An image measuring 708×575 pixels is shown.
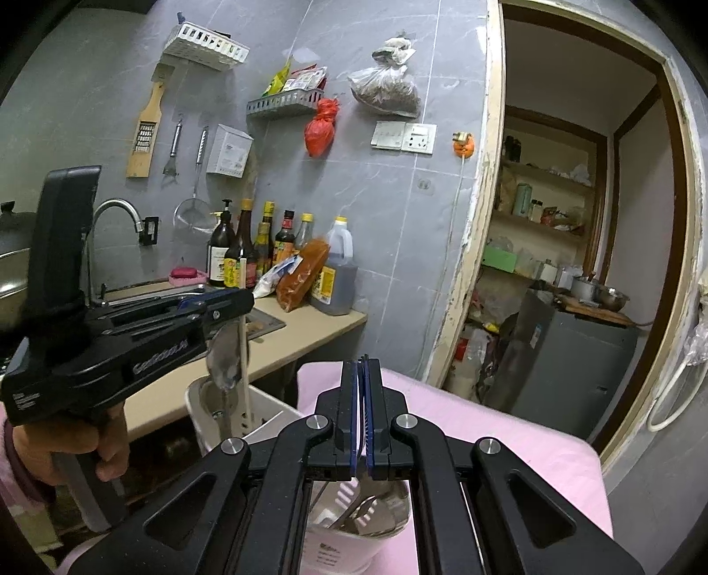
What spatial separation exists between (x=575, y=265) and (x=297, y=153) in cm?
188.2

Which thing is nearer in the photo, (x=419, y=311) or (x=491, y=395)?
(x=419, y=311)

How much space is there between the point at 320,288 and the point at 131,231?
57.9 cm

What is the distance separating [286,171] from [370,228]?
1.222ft

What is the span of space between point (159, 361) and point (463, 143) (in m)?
0.689

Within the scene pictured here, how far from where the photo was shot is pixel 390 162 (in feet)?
2.161

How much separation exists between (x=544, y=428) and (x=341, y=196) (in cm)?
74.9

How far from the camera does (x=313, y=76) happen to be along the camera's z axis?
63.0 centimetres

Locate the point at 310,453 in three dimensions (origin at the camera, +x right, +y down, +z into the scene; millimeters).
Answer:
(-13, 44, 68)

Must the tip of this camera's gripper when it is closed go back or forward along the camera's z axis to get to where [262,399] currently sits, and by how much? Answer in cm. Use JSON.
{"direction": "forward", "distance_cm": 7.5}

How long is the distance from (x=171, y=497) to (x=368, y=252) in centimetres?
72.5

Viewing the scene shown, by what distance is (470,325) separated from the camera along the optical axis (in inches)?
66.54

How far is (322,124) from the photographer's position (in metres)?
0.653

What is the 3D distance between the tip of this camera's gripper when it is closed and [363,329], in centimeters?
65.9

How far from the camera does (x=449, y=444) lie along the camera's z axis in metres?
0.069

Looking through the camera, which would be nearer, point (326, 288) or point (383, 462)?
point (383, 462)

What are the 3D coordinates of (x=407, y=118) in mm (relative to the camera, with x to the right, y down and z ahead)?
(137, -483, 603)

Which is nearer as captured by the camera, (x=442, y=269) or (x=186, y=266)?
(x=442, y=269)

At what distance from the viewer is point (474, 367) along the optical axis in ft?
4.907

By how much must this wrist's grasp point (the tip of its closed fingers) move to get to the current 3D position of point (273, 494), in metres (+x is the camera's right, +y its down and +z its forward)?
(-0.020, 0.008, -0.081)

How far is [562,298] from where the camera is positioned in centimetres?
93.2

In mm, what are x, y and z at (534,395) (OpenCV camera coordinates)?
(733, 397, 893)

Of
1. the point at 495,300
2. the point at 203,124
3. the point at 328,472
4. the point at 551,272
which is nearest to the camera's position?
the point at 328,472

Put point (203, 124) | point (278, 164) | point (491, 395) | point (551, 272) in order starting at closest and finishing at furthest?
point (203, 124) < point (278, 164) < point (491, 395) < point (551, 272)

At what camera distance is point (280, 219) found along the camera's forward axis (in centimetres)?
85.9

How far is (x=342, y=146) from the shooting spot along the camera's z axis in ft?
2.338

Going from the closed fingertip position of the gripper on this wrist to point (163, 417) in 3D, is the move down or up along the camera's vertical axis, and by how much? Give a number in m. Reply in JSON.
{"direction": "down", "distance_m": 0.118}
